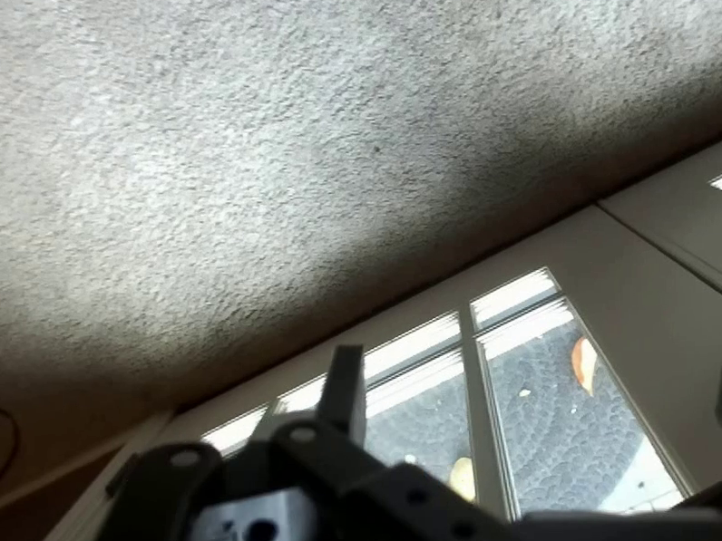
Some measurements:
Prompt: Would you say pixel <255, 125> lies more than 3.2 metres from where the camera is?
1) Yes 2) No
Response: 2

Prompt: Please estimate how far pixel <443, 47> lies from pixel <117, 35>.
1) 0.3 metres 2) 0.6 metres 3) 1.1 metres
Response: 2

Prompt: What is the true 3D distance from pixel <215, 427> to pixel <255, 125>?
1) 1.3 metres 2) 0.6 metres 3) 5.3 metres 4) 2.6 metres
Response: 2

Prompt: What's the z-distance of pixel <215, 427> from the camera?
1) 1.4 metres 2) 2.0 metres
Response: 1

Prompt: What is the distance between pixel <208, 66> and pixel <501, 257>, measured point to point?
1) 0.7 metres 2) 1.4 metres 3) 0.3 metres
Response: 1

